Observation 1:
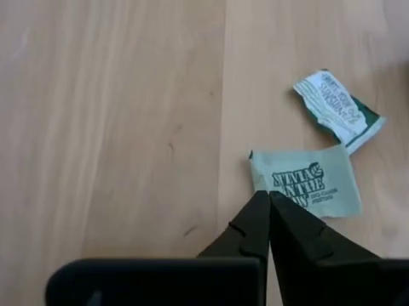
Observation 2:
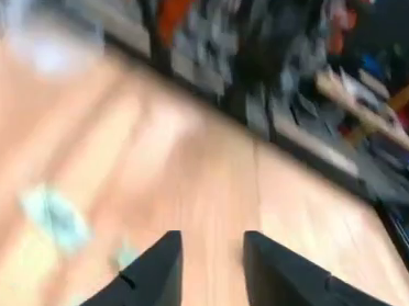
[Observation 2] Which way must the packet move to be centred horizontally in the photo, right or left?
Right
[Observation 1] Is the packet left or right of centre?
Right
